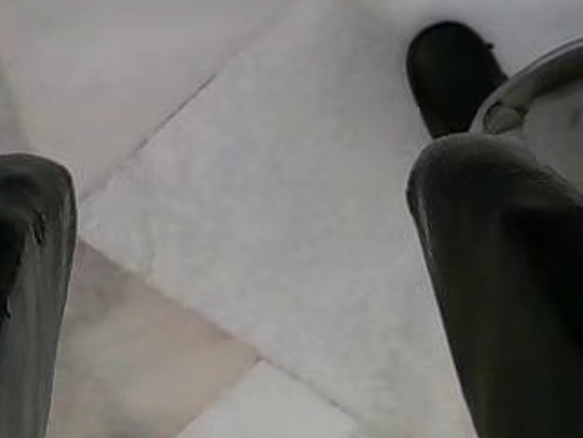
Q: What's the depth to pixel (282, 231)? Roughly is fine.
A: 0.66 meters
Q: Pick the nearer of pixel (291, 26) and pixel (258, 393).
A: pixel (291, 26)
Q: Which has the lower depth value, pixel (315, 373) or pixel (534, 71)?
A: pixel (534, 71)
